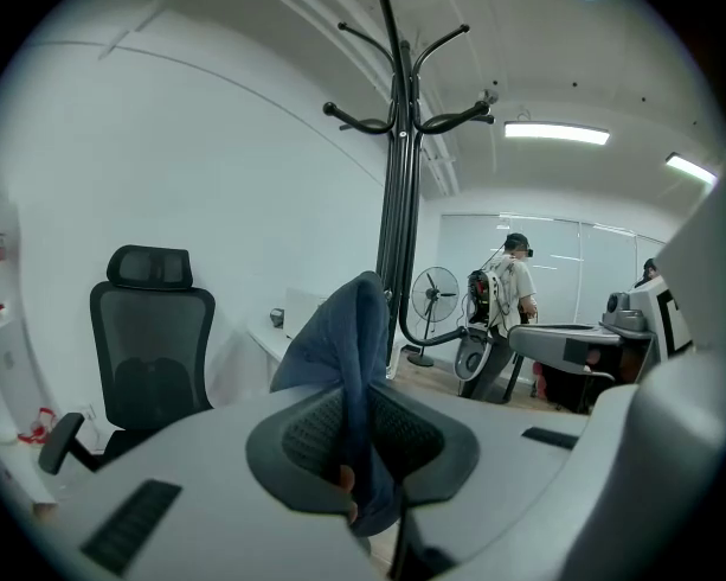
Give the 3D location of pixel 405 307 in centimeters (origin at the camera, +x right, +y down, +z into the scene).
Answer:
(6.4, 2.6, 26.6)

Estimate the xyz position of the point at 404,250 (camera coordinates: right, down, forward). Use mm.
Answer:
(60, -58, 254)

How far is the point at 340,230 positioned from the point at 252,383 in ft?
4.39

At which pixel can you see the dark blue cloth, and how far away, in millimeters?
(345, 345), 95 millimeters

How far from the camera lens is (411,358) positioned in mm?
2648

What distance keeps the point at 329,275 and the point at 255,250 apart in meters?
0.63

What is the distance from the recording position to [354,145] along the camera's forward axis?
1.43 m

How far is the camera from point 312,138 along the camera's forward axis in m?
1.07

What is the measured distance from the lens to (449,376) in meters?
2.29

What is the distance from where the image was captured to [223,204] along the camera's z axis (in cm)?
73.9

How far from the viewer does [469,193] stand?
8.363 feet

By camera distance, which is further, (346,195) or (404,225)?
(346,195)

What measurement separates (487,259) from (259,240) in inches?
113.64

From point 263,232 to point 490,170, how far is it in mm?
3488

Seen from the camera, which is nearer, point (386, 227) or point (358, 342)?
point (358, 342)

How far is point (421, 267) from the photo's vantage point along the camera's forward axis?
9.422 feet

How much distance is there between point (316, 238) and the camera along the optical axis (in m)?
1.28

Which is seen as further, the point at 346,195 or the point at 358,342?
the point at 346,195
